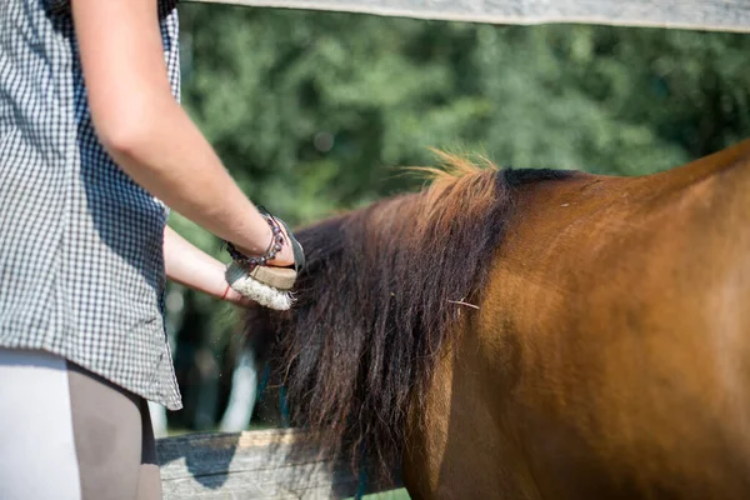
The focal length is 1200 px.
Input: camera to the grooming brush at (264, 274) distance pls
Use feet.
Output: 4.5
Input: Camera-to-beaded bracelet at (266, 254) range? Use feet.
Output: 4.5
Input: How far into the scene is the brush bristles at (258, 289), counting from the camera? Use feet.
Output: 4.6
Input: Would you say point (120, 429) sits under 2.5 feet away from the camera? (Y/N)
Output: N
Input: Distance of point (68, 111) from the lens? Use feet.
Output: 4.0
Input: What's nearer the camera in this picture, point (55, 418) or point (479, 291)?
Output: point (55, 418)
